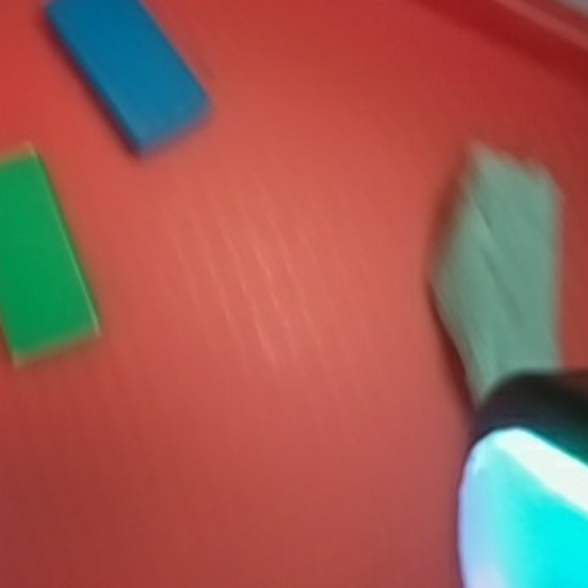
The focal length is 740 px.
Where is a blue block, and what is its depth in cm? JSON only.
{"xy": [153, 97], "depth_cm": 24.6}
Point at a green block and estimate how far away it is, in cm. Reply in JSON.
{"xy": [19, 231], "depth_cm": 23.5}
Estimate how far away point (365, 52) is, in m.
0.267
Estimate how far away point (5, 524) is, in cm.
23.1
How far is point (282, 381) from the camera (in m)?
0.244
